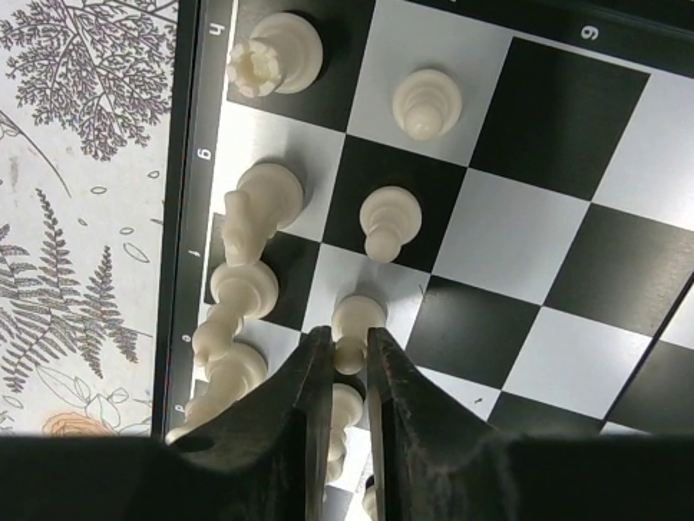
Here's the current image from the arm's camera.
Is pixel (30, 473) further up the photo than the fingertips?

No.

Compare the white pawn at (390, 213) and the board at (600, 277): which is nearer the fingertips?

Go with the white pawn.

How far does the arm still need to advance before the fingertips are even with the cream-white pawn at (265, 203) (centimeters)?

Approx. 1.9 centimetres.

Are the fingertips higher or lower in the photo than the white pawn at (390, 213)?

The fingertips are lower in the photo.

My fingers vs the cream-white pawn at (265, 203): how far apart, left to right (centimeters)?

That's 1.9 centimetres left.

